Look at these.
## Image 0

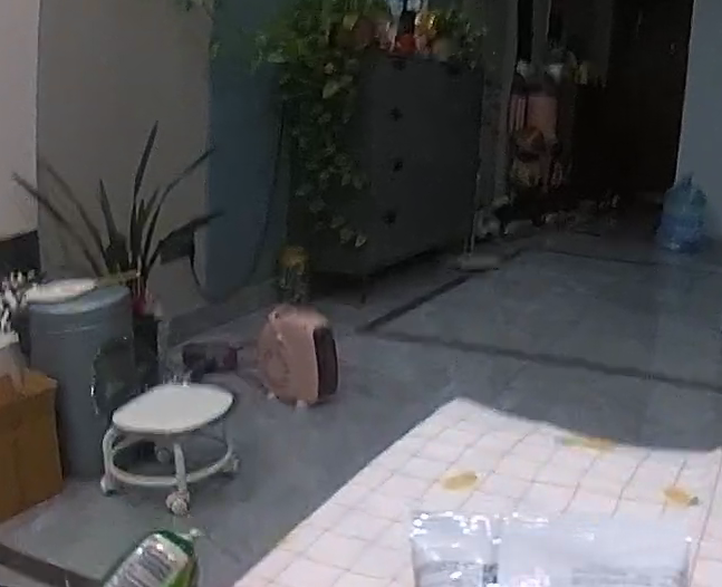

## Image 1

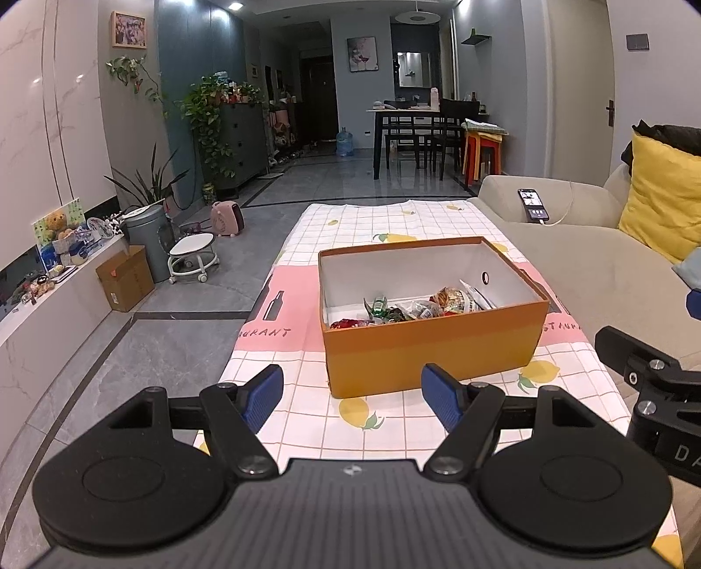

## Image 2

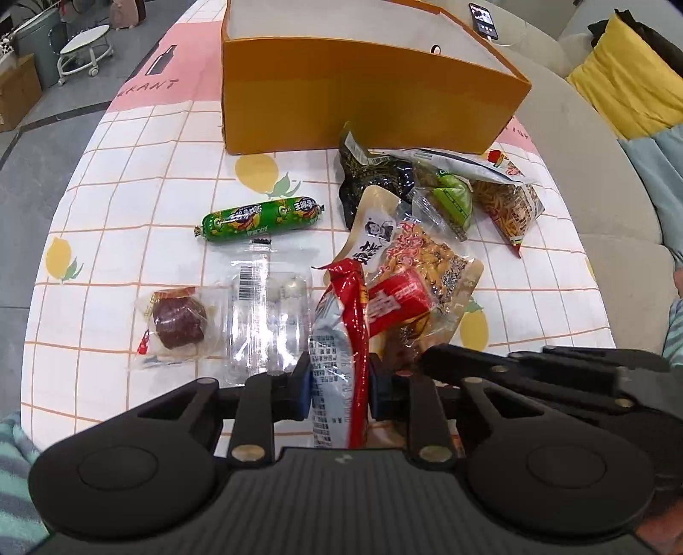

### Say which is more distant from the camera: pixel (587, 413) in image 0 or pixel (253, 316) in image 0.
pixel (253, 316) in image 0

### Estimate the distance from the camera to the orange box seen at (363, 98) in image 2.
~0.23 metres

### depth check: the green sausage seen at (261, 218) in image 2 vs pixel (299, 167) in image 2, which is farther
pixel (299, 167) in image 2

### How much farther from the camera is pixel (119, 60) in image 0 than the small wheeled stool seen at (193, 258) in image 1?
0.70 metres

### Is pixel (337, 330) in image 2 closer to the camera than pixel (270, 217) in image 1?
yep

